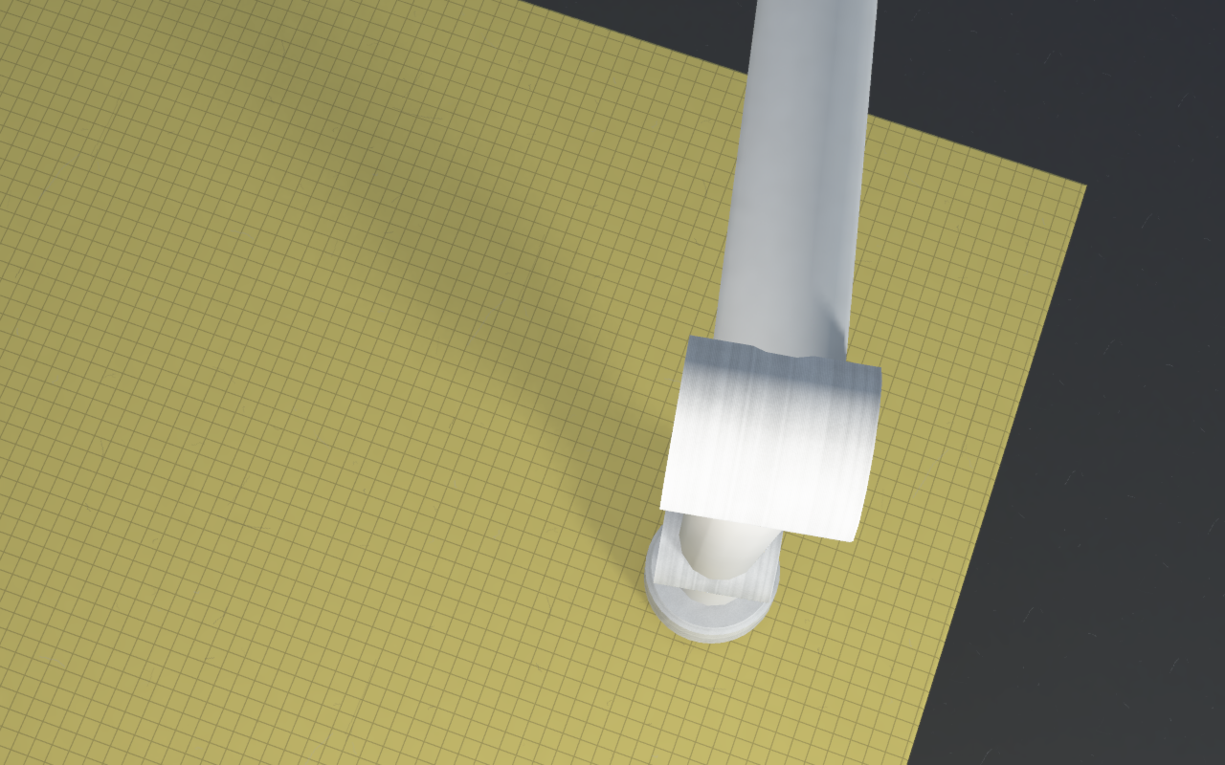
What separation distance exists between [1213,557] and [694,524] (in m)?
1.250

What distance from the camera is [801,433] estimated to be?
32.64 inches

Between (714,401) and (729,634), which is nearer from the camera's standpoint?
(714,401)

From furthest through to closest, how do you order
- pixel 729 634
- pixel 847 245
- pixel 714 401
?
pixel 729 634, pixel 847 245, pixel 714 401

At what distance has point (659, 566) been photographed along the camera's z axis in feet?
4.601

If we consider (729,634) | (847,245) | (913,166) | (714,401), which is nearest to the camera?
(714,401)

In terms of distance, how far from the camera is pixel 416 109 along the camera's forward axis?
1638 mm

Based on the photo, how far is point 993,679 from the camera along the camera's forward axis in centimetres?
219.6

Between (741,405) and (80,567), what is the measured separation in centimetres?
81.3

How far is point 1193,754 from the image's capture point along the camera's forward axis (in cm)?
217.6

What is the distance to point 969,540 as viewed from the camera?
1.540 m

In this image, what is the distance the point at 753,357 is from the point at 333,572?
2.406 feet

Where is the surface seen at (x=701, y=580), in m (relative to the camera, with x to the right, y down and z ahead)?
(0.057, 0.126, 1.405)

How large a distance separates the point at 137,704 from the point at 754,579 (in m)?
0.430

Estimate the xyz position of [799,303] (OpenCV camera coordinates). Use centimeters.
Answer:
(7.3, -3.1, 86.9)

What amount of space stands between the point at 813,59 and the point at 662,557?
52.1cm

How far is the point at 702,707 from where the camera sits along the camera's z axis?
4.916 ft

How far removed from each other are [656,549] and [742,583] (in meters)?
0.110

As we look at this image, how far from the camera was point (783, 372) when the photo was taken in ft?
2.761

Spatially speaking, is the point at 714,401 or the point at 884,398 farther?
the point at 884,398

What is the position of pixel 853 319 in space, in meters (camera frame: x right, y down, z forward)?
(0.173, -0.045, 1.591)

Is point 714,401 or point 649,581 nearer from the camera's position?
point 714,401

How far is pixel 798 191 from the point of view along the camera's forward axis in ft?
2.956
